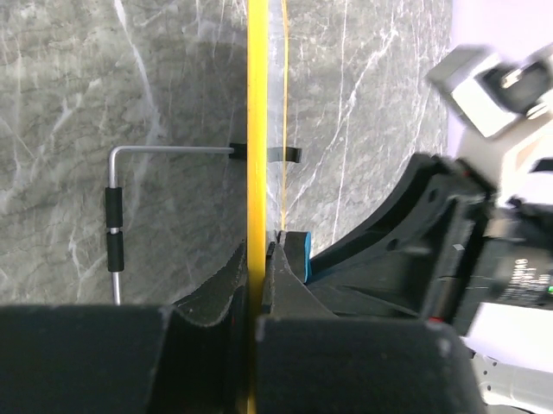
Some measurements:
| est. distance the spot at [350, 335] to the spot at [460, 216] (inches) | 6 |
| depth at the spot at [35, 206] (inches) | 8 |
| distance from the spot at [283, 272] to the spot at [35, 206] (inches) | 7 |
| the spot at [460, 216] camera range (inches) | 6 |
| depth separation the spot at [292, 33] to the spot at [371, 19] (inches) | 4 |
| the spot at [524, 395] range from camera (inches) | 17 |
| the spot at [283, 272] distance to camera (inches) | 4 |
